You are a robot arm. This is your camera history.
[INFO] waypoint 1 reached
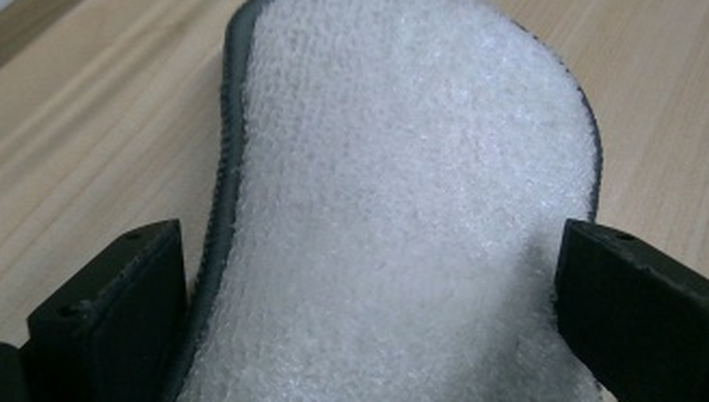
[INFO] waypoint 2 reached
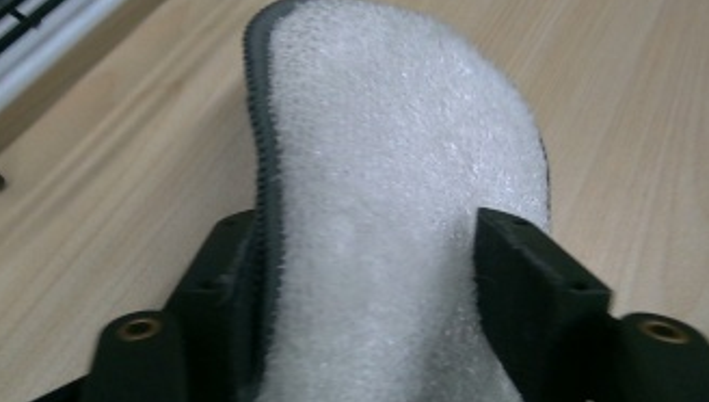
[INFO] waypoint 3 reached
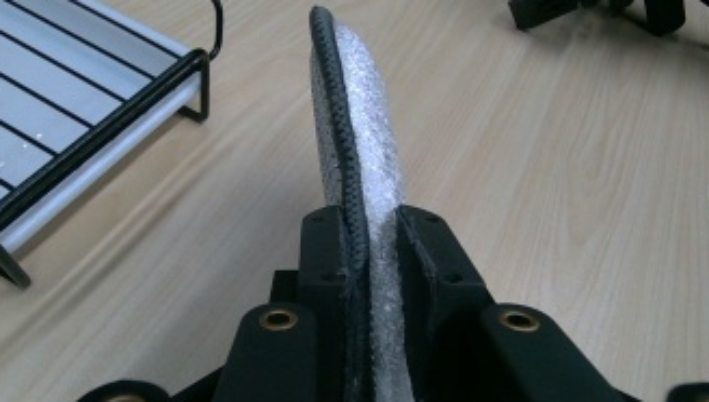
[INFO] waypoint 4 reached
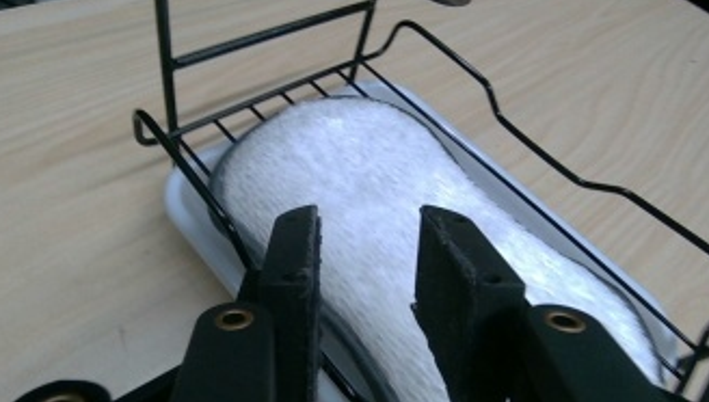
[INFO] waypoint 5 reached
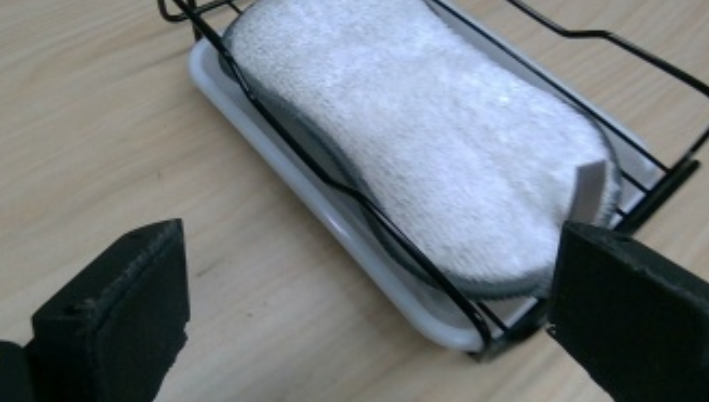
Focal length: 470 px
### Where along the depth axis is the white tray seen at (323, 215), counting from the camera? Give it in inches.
7.1 in

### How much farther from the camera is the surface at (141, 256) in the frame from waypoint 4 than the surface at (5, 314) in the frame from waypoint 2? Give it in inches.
2.7 in

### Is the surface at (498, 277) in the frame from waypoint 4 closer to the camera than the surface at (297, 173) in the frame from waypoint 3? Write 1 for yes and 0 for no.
1

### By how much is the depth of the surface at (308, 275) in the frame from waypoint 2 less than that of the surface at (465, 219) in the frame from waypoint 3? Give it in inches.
5.7 in

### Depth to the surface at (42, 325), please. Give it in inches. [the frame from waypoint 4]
6.3 in

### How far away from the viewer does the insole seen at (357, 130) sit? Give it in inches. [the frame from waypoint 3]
4.9 in

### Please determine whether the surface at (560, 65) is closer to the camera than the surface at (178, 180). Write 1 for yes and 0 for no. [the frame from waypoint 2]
0

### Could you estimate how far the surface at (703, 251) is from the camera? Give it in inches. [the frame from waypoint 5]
8.6 in

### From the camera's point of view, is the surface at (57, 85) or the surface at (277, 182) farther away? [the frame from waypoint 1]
the surface at (57, 85)

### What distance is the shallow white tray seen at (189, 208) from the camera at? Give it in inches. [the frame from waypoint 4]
6.9 in

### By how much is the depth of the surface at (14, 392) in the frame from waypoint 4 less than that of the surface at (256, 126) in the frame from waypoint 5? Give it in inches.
2.0 in

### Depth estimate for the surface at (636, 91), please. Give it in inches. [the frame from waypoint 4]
14.0 in

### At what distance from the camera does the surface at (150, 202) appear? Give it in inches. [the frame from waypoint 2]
5.3 in

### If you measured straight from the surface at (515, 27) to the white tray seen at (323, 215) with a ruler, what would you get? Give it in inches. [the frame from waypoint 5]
7.6 in

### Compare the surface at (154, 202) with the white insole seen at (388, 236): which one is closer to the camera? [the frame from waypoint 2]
the white insole seen at (388, 236)

